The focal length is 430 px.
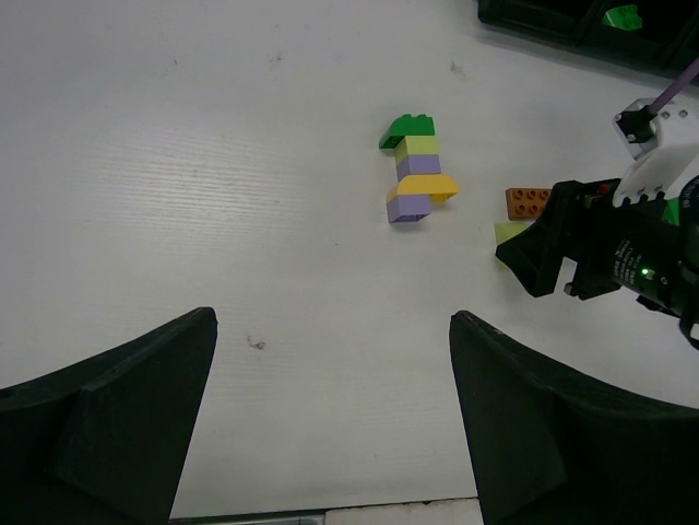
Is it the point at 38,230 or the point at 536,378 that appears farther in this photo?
the point at 38,230

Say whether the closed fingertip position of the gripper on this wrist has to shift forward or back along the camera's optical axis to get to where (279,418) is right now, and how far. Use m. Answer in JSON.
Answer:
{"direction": "forward", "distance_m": 0.215}

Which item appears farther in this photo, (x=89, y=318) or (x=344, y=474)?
(x=344, y=474)

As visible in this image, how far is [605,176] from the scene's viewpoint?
19.20 inches

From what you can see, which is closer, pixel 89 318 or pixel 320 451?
pixel 89 318

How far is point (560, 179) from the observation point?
1.547 feet

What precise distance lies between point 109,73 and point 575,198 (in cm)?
39.8

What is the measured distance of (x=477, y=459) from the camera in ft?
0.380

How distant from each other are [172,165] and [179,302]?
120mm

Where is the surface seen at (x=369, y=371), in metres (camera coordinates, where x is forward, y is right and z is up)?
(0.389, 0.022, -0.093)

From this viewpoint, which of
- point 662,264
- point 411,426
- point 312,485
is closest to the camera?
point 662,264

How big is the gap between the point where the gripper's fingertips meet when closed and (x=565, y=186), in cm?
25.0

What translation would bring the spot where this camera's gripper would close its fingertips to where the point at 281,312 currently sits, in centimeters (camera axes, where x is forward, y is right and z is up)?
(22.8, -5.1, -2.1)

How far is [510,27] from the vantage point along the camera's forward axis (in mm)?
456

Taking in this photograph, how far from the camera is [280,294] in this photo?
0.379 m

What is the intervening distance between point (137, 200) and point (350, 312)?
20.8 centimetres

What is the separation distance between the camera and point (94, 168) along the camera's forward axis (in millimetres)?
355

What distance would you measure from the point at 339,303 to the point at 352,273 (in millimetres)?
30

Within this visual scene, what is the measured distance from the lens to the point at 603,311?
0.461 metres

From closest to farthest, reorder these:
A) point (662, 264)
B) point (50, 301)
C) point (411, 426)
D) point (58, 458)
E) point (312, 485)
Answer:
1. point (58, 458)
2. point (662, 264)
3. point (50, 301)
4. point (312, 485)
5. point (411, 426)

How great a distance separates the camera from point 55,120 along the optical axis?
1.156ft

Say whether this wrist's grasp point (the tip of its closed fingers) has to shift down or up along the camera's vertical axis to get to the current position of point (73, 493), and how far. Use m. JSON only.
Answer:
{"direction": "down", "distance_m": 0.022}

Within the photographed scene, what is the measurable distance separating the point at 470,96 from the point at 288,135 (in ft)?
0.673

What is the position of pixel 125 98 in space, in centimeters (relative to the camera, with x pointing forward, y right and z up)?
(36.9, -19.2, 14.8)

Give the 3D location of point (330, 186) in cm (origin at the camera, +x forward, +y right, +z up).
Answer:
(40.4, -1.4, 7.8)

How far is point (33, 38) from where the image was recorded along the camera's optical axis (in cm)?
35.7

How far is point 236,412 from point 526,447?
0.312 m
